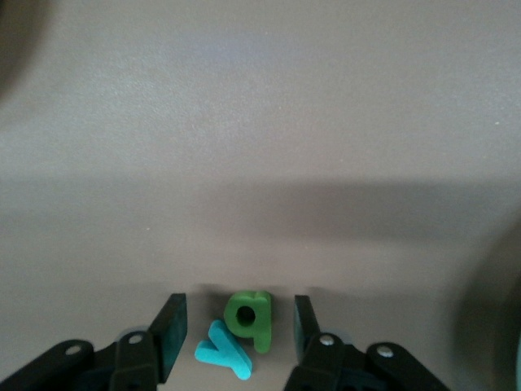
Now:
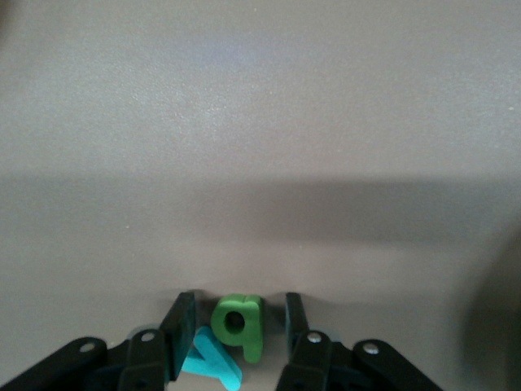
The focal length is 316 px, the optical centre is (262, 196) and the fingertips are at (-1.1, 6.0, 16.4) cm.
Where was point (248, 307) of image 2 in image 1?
[258, 302]
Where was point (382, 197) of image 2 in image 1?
[380, 202]
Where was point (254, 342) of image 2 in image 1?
[263, 334]
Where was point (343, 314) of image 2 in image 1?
[345, 309]
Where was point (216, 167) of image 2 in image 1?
[230, 174]
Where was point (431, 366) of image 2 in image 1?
[425, 357]
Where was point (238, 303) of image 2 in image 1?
[249, 298]
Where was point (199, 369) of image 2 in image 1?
[213, 359]
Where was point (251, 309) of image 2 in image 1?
[261, 305]
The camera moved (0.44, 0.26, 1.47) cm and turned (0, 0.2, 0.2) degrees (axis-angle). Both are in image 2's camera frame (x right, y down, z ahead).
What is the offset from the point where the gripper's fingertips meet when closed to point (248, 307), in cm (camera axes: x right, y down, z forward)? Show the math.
Same point in image 1: (258, 302)
Lens distortion: small
With the camera's turn undone = (258, 302) rotated by (0, -0.2, -0.2) degrees = (257, 302)
Parallax in x = 257 − 248 = 9 px, too small to triangulate
Depth by eye ≈ 15.0 cm
Right of the camera = (x − centre x) × depth ÷ focal length = (248 − 262) × 15.0 ÷ 316 = -0.7 cm
Down from the camera = (y − centre y) × depth ÷ focal length = (307 − 196) × 15.0 ÷ 316 = 5.3 cm
Offset = (right, down, depth) − fingertips = (-0.7, 5.3, 15.0) − (-1.1, 6.0, 16.4) = (0.4, -0.7, -1.4) cm
Is that point where the fingertips would close? yes
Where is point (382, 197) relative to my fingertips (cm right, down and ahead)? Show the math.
Same point in image 1: (380, 202)
Lens distortion: small
With the camera's turn undone = (380, 202) rotated by (0, -0.2, -0.2) degrees = (379, 202)
Parallax in y = 202 − 197 = 5 px, too small to triangulate
Depth by eye ≈ 14.4 cm
Right of the camera = (x − centre x) × depth ÷ focal length = (382 − 262) × 14.4 ÷ 316 = 5.5 cm
Down from the camera = (y − centre y) × depth ÷ focal length = (197 − 196) × 14.4 ÷ 316 = 0.0 cm
Offset = (right, down, depth) − fingertips = (5.5, 0.0, 14.4) − (-1.1, 6.0, 16.4) = (6.6, -6.0, -2.0) cm
Is that point where the fingertips would close? no
